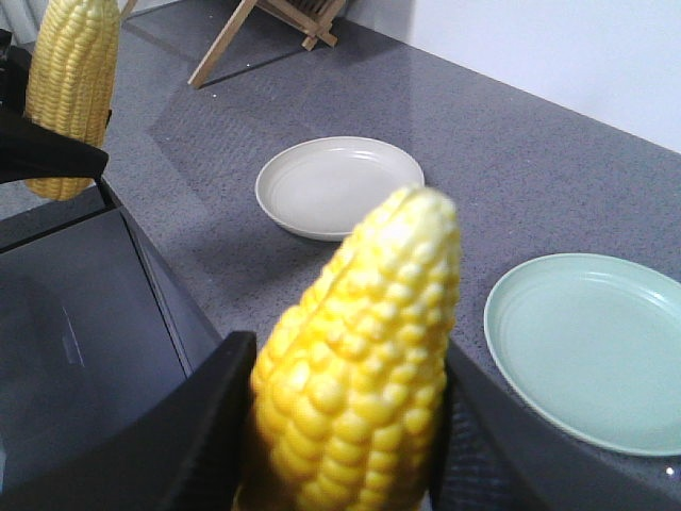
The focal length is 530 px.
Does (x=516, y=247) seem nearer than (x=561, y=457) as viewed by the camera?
No

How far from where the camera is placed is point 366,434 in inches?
3.22

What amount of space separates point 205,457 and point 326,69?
948 mm

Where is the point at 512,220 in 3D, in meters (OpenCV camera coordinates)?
(0.199, -0.020, 0.613)

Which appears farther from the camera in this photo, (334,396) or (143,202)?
(143,202)

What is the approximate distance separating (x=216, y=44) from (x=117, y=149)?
0.257m

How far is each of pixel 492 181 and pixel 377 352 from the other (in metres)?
0.627

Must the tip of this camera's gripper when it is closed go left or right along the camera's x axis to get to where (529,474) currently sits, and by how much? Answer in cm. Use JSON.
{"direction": "right", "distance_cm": 2.4}

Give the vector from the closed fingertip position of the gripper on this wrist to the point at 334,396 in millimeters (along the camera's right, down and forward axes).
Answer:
(-1, -5, -38)

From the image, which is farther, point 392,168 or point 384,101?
point 384,101

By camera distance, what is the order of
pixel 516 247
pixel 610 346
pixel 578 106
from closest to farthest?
1. pixel 610 346
2. pixel 516 247
3. pixel 578 106

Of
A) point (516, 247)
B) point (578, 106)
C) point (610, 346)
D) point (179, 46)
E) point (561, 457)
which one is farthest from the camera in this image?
point (179, 46)

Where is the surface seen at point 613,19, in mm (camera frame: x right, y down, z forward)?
(350, -281, 683)

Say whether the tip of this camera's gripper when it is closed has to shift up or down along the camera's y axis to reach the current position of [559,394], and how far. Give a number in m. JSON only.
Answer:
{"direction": "down", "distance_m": 0.098}

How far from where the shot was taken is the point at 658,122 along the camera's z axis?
0.704 m

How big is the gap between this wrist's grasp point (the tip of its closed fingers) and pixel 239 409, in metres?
0.030

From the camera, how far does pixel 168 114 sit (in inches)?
34.14

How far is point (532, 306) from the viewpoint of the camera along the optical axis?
499 millimetres

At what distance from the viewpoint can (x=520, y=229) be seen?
0.601 metres

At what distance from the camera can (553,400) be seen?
42.8cm

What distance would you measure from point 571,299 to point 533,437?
0.469 meters

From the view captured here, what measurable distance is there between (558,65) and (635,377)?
0.515 meters

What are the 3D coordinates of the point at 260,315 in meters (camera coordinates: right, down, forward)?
(-0.081, 0.078, 0.530)

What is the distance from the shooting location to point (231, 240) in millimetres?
626

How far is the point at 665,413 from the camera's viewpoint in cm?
41.5

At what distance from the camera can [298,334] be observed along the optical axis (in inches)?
3.60

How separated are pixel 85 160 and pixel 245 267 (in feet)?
0.963
